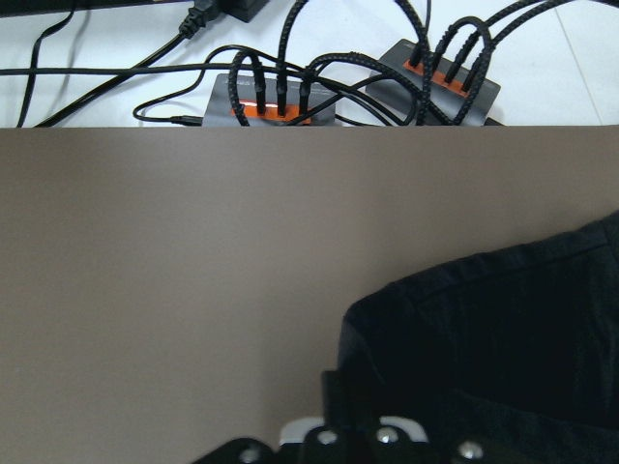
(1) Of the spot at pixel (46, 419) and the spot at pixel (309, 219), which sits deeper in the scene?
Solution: the spot at pixel (309, 219)
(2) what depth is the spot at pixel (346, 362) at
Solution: 17.2 cm
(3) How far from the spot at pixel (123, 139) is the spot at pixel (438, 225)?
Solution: 18.2 cm
